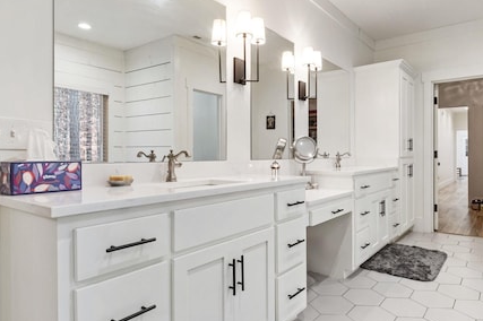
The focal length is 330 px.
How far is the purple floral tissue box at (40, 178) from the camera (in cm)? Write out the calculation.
Endpoints: (0, 178), (81, 178)
True span ~ 29.4 cm
Span in the image = 81 - 0 = 81 px
Distance from the camera = focal length * true span / span in the image = 330 * 29.4 / 81 = 119.8 cm
